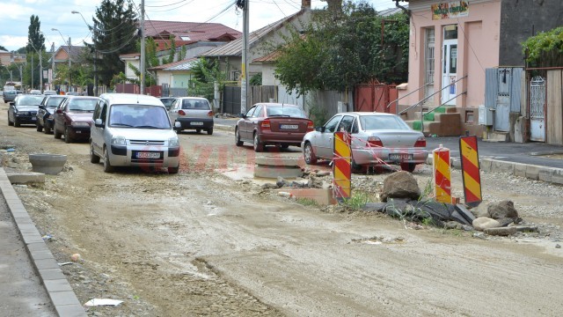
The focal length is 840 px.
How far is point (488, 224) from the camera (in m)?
11.383
